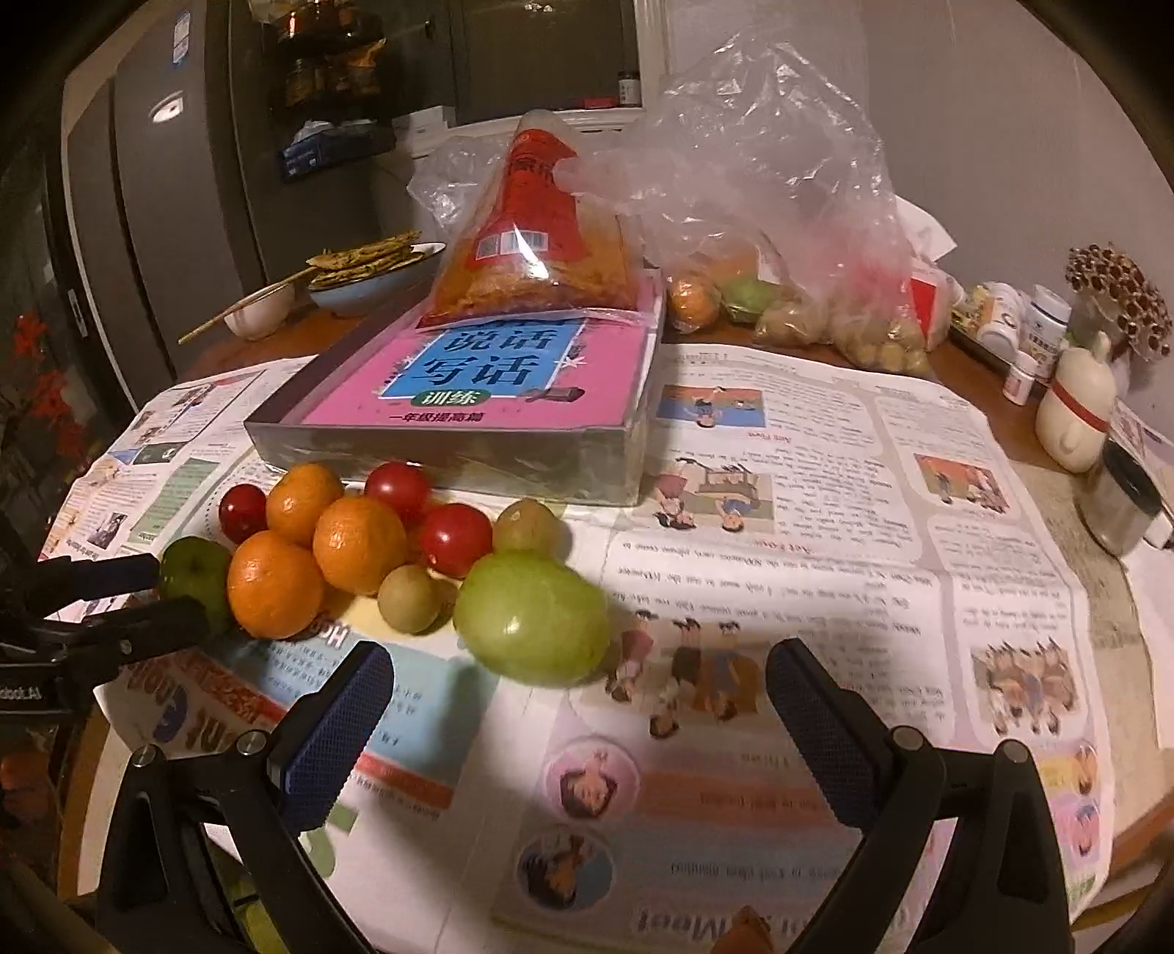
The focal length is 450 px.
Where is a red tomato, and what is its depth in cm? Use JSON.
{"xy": [454, 534], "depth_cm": 15.9}
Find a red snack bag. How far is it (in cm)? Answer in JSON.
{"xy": [536, 246], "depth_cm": 30.5}
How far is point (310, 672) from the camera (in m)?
0.14
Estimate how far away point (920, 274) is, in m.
0.28
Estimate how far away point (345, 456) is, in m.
0.20
